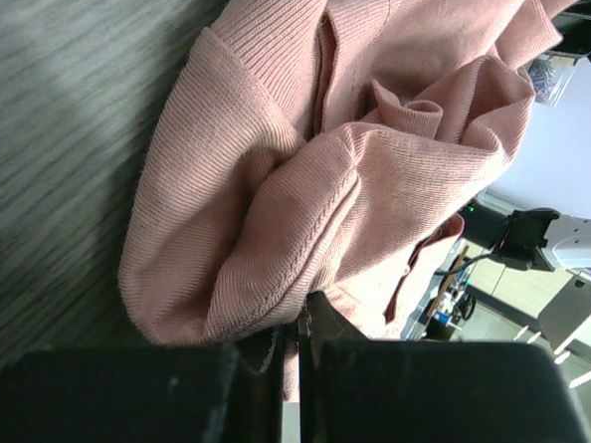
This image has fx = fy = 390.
Let me know the depth of the spot at 137,258.
=> 81 mm.
Find the depth of the spot at 411,39.
=> 121 mm.
Tell which is farther away: the spot at 282,23 or the spot at 420,126.
=> The spot at 420,126.
Do you think the spot at 502,70 or the spot at 203,14 is closer to the camera?
=> The spot at 203,14.
